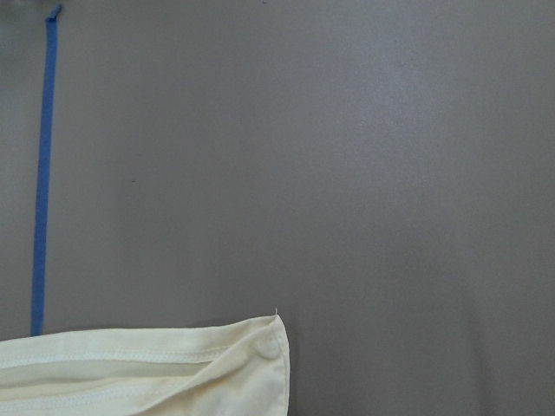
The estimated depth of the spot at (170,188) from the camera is 29.6 centimetres.
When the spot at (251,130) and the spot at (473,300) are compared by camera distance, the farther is the spot at (251,130).
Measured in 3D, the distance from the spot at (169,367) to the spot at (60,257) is 11.6 centimetres.
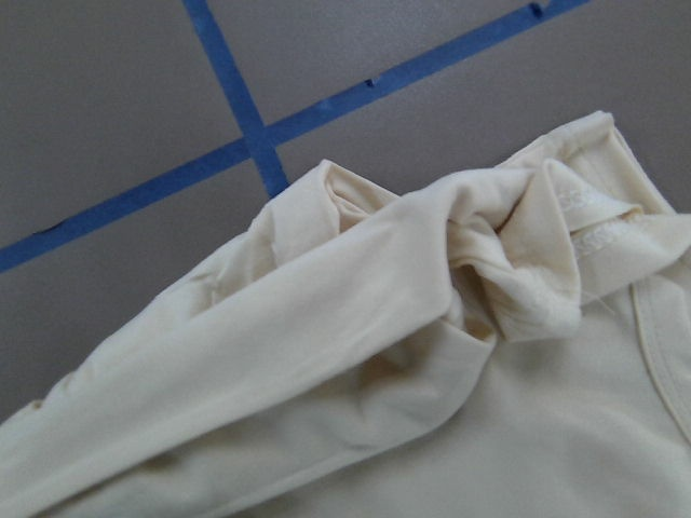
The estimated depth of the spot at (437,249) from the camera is 15.1 centimetres.
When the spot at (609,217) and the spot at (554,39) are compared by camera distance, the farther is the spot at (554,39).
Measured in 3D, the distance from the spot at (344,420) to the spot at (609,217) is 11.6 centimetres.
